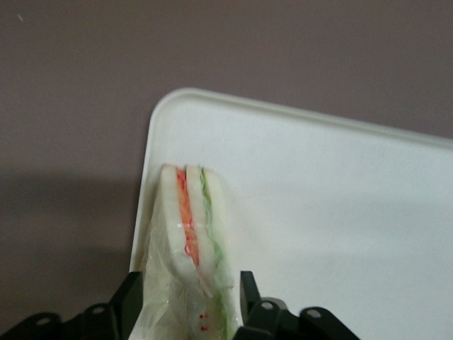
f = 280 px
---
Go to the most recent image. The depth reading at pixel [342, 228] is 27.6cm.
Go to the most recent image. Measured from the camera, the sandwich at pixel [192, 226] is 19.6cm away.
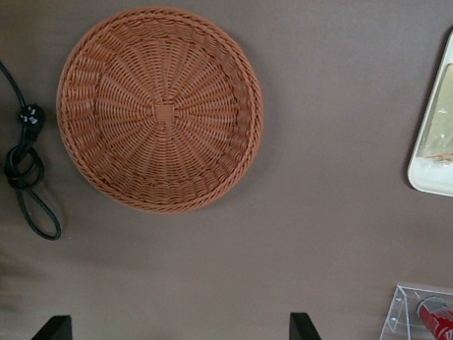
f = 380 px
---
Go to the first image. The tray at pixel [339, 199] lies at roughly 27.4cm from the camera.
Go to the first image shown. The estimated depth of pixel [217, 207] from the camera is 23.2cm.
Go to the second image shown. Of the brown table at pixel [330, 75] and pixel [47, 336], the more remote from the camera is the brown table at pixel [330, 75].
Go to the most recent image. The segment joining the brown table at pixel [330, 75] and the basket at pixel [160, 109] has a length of 26.1cm.
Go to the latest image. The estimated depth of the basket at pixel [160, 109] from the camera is 57.9cm.
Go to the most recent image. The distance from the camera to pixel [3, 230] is 65.8cm.
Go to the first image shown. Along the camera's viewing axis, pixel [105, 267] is 23.7cm out.
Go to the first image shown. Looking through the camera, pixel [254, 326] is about 9.7cm away.
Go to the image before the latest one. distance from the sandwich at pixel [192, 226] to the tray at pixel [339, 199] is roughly 15.9cm
